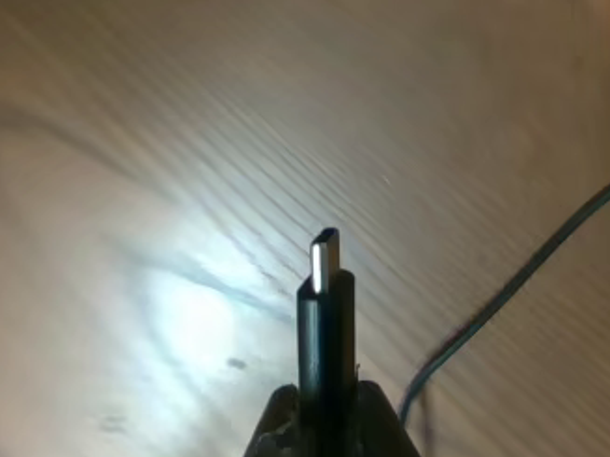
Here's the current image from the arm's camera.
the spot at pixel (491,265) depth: 261mm.
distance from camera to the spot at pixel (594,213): 247mm.
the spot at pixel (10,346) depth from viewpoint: 330mm.
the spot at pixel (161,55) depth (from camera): 277mm.
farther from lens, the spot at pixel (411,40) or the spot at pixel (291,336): The spot at pixel (291,336).
